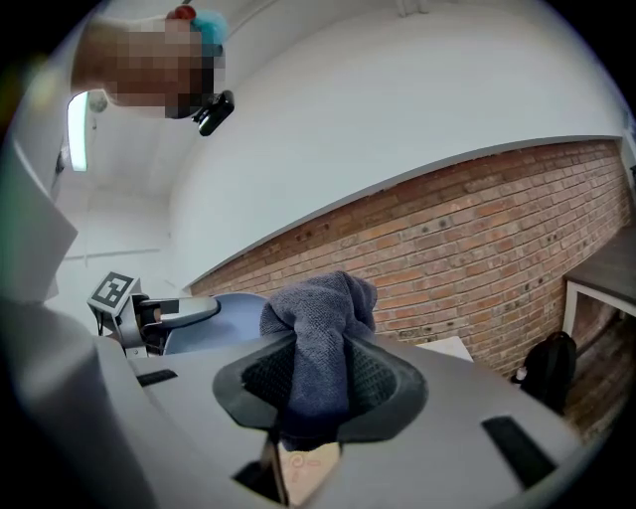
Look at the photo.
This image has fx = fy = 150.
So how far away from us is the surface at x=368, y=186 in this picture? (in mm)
597mm
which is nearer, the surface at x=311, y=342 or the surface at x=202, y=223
the surface at x=311, y=342
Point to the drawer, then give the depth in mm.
can't see any drawer
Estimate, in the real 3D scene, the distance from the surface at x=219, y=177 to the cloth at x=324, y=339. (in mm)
1576mm
